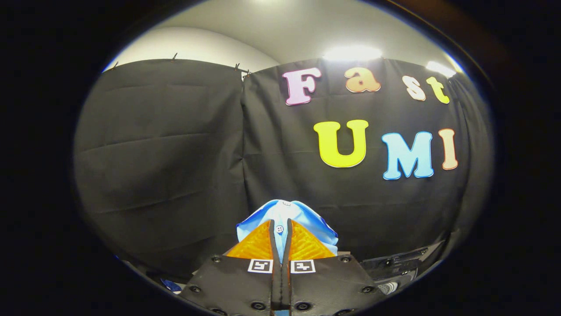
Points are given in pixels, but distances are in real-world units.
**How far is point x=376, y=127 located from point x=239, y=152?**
85.8cm

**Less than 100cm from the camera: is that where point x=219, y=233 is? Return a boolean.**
True

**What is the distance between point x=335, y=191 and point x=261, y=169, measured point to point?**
47.7cm

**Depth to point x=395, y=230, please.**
63.7cm

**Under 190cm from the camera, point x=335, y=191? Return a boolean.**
True

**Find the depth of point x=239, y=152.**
87.1cm

